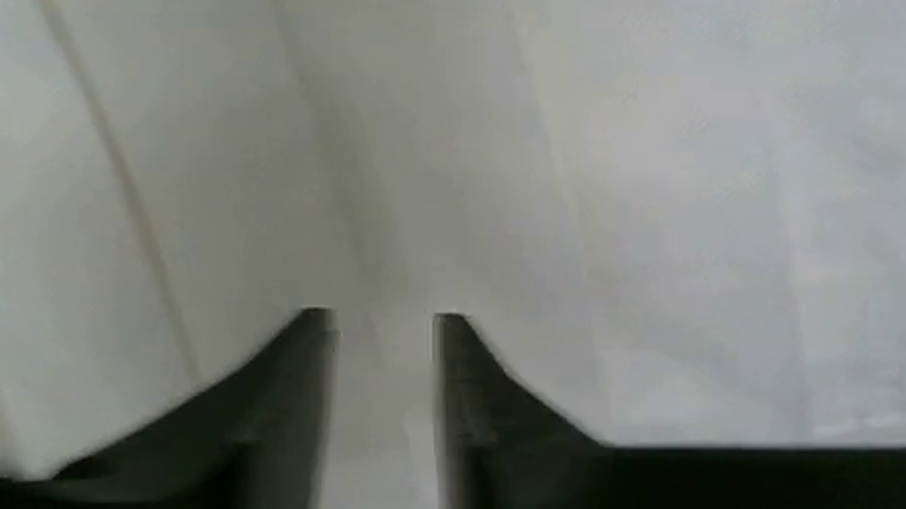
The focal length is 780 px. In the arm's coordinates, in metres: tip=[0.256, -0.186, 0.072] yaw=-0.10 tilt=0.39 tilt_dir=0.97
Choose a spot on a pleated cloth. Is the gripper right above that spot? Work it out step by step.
Pleated cloth: at (445, 56)
Spot straight below the gripper: (348, 196)
Error right in the image: about 0.024 m
Error up in the image: about 0.036 m
Image right, in the arm's axes = (cos(yaw), sin(yaw)) = (cos(-0.10), sin(-0.10)) = (0.995, -0.100)
Image up, in the arm's axes = (-sin(yaw), cos(yaw)) = (0.100, 0.995)
Move = error right * image right + error up * image up = 0.024 * (0.995, -0.100) + 0.036 * (0.100, 0.995) = (0.027, 0.033) m
Goal = tip + move = (0.256, -0.186) + (0.027, 0.033) = (0.283, -0.153) m
Distance to move = sqrt(0.027^2 + 0.033^2) = 0.043 m
Lined up (within 0.02 m)? 0.043 >= 0.02, so no
